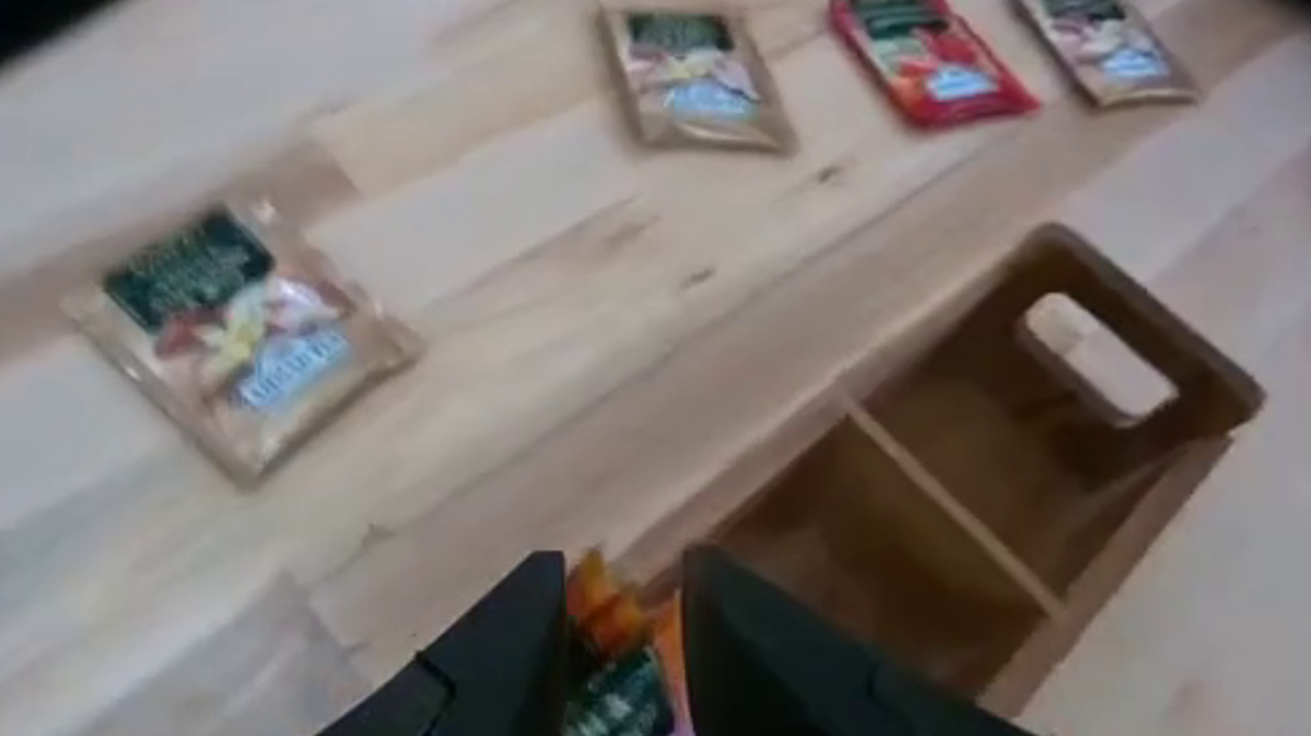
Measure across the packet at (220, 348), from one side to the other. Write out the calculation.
Actual span ≈ 6.5 cm
Edge pixels: (161, 408), (316, 252)
Apparent span = √((316 - 161)² + (408 - 252)²) = 220 px
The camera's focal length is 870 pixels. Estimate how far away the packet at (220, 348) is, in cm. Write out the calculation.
Distance = focal length · actual span / apparent span = 870 · 6.5 / 220 = 25.7 cm
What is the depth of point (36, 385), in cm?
22.7
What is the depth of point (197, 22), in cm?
29.7
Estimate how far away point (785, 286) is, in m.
0.29
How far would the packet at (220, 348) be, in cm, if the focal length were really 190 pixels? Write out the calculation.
Distance = focal length · actual span / apparent span = 190 · 6.5 / 220 = 5.6 cm
